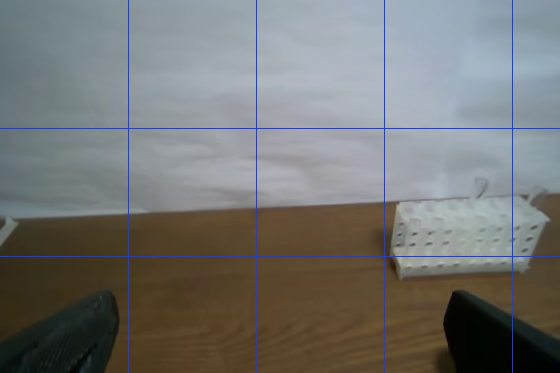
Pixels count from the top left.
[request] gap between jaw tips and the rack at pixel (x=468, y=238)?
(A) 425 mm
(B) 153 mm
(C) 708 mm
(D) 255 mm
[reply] A
